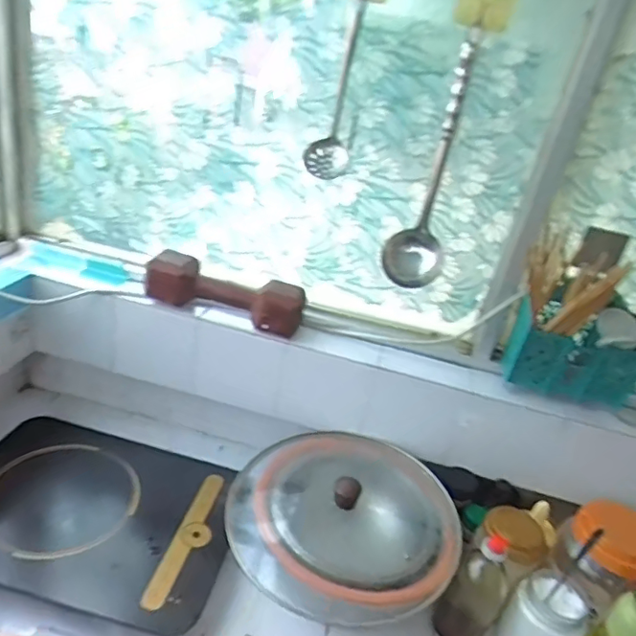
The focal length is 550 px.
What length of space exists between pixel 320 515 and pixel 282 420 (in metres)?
0.224

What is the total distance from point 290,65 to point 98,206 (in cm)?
41.1

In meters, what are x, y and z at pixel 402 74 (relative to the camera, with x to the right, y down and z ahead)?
(0.123, -0.354, 0.806)

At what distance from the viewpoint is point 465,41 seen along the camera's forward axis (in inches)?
30.03

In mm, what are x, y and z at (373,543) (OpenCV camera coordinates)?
(74, 305, 750)

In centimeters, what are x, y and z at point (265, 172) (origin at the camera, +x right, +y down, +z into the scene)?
(-8.5, -23.6, 90.1)

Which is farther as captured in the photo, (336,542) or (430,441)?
(430,441)

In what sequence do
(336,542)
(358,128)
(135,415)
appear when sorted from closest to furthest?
(336,542) → (358,128) → (135,415)

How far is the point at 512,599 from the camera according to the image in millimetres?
746

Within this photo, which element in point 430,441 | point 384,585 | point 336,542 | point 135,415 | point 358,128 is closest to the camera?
point 384,585

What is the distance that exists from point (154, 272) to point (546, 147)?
616 mm

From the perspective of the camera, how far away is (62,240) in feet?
3.289

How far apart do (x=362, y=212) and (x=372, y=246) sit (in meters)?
0.059

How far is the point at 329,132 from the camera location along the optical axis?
84.3 cm

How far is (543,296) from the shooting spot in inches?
33.09

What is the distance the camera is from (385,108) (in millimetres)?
837

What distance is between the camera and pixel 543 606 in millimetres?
718

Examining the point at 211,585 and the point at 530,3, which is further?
the point at 530,3

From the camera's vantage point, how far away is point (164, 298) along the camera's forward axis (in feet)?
2.961

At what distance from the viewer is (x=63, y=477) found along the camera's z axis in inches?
35.73

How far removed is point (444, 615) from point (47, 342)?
2.583 ft

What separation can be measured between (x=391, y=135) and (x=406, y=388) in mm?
397

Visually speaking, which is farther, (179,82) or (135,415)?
(135,415)
